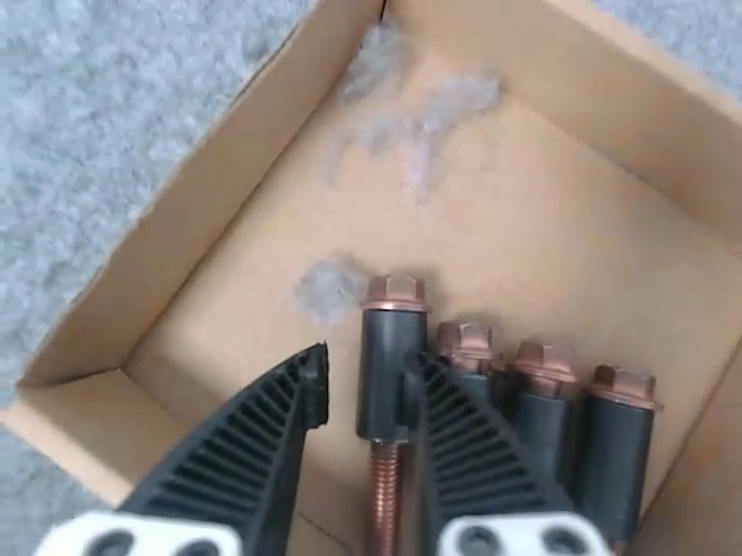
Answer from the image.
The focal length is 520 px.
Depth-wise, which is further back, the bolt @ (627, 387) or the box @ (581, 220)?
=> the box
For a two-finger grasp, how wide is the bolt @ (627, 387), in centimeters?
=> approximately 1.0 cm
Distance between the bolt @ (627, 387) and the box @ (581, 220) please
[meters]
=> approximately 0.067 m
